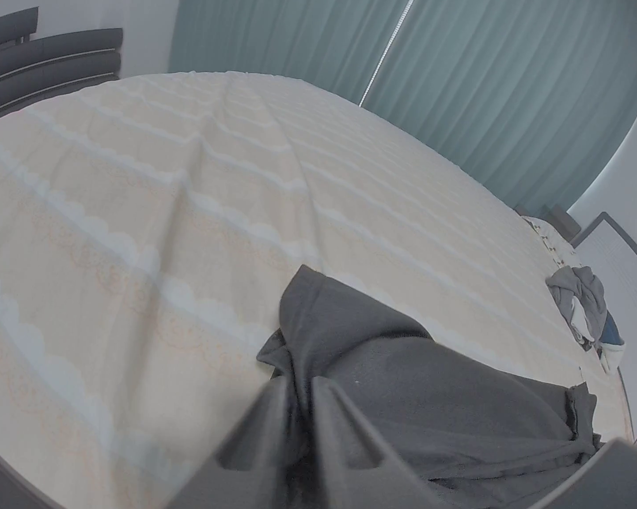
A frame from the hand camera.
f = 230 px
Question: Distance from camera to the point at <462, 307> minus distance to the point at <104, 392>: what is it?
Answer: About 158 millimetres

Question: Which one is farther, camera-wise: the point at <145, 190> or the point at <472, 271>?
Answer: The point at <472, 271>

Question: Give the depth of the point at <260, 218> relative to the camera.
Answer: About 177 millimetres

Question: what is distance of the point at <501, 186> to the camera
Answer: About 1346 millimetres

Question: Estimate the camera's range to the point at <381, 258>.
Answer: About 215 millimetres

